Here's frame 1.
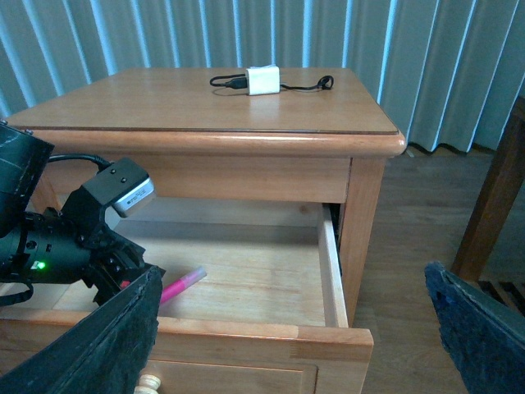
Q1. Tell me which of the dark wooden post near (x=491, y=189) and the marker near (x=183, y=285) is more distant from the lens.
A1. dark wooden post

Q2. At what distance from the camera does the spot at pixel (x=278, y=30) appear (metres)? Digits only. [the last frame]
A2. 1.229

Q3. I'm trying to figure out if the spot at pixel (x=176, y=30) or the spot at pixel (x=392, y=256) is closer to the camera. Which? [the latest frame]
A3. spot at pixel (x=392, y=256)

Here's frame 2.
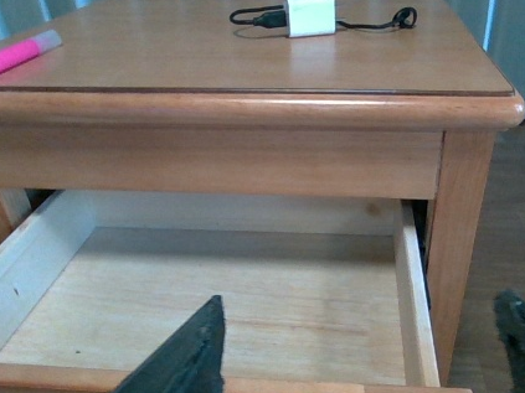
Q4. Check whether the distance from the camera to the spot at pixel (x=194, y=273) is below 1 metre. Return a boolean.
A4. true

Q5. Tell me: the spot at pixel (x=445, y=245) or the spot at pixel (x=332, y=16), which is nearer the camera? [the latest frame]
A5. spot at pixel (x=445, y=245)

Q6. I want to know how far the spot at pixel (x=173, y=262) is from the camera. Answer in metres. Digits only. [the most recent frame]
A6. 0.518

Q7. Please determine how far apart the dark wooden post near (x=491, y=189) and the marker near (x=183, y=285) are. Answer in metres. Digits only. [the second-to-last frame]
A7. 0.595

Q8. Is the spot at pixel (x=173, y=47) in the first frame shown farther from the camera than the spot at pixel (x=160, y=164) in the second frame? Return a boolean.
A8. true

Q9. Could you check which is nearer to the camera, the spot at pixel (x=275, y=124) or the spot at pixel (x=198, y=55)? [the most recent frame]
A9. spot at pixel (x=275, y=124)

